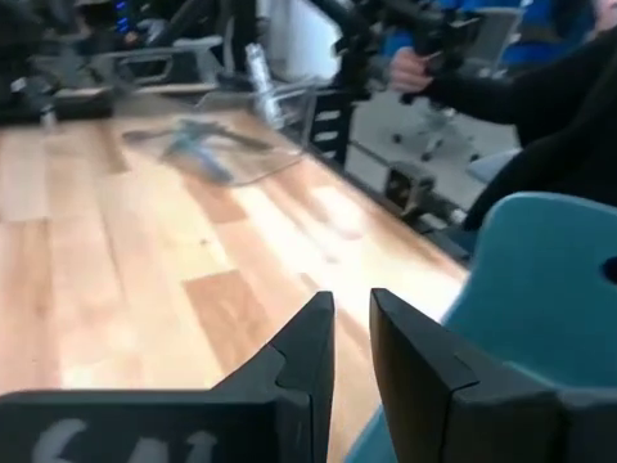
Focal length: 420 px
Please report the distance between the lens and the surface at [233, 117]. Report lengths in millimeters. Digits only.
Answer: 699
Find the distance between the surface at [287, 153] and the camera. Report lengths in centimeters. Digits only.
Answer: 59.6
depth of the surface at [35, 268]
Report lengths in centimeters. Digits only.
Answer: 33.5
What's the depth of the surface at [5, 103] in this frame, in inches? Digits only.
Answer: 23.1
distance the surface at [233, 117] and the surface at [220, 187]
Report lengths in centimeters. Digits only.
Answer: 25.3
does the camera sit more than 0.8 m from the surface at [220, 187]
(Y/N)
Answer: N
